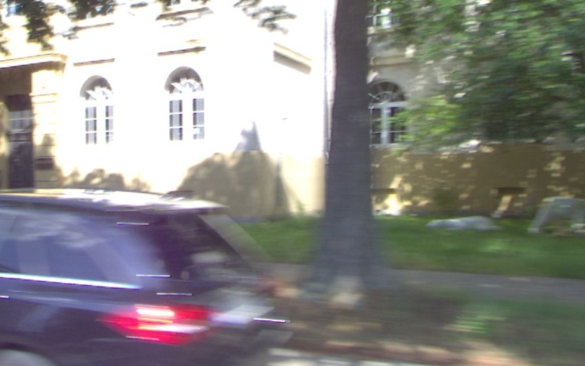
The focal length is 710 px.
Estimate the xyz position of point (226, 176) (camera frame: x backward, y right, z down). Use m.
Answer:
(-20.97, -1.95, -0.19)

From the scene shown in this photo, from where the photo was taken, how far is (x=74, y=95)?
22999mm

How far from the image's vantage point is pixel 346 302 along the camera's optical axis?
22.7ft

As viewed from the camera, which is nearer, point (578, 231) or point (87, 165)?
point (578, 231)

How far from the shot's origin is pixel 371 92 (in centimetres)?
722

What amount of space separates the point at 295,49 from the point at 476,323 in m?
18.9

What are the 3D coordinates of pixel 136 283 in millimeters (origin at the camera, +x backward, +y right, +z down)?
(-3475, -778, 483)

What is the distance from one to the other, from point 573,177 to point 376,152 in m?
18.6

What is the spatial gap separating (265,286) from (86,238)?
3.87 ft

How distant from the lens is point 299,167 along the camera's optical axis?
24313 millimetres

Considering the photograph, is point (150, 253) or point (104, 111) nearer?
point (150, 253)

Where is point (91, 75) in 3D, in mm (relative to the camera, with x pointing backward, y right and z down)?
(-22835, -6629, -3462)

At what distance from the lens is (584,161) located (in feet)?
79.2

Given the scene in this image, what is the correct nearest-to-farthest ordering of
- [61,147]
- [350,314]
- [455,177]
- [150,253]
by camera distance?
[150,253] < [350,314] < [61,147] < [455,177]

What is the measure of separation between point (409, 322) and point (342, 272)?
842mm

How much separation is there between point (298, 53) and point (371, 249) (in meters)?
18.0

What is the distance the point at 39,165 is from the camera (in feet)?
75.0

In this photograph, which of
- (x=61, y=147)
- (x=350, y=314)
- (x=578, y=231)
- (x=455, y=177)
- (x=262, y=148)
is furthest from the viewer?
(x=455, y=177)

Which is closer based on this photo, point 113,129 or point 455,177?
point 113,129

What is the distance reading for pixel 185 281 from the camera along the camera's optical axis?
146 inches

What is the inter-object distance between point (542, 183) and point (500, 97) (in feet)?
31.0

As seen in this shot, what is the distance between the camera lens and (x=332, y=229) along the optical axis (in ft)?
23.7

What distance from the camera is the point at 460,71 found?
75.7 feet
